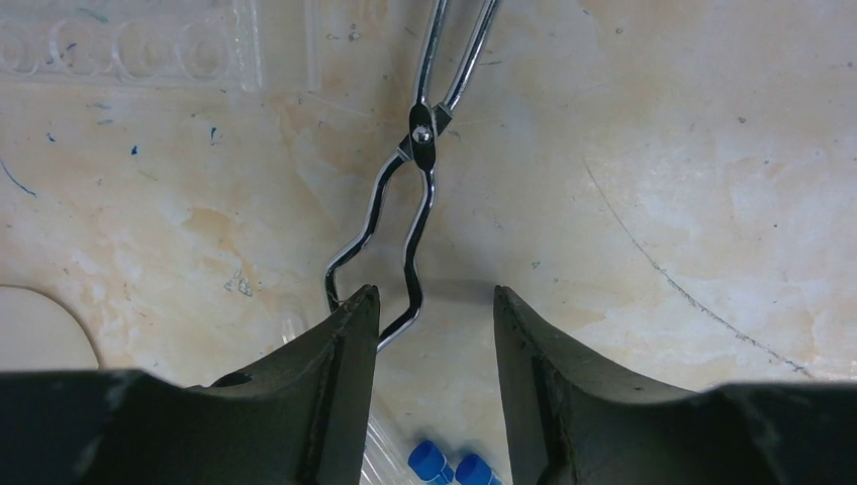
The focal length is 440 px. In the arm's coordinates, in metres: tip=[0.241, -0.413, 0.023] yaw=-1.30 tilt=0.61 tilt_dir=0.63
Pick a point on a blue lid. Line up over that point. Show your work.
Blue lid: pixel (426, 460)
Spot straight below the gripper: (440, 290)
Gap right in the image ≈ -0.004 m
Gap up in the image ≈ -0.070 m
Image right, in the arm's axes = (cos(yaw), sin(yaw)) = (cos(-1.30), sin(-1.30)) = (0.267, -0.964)
Image up, in the arm's axes = (-sin(yaw), cos(yaw)) = (0.964, 0.267)
Move = gap right * image right + gap up * image up = -0.004 * (0.267, -0.964) + (-0.070) * (0.964, 0.267) = (-0.069, -0.015) m
Goal = tip + move = (0.241, -0.413) + (-0.069, -0.015) = (0.172, -0.428) m
Distance to move = sqrt((-0.069)^2 + (-0.015)^2) = 0.071 m
Lined up already (within 0.02 m)? 0.071 >= 0.02, so no
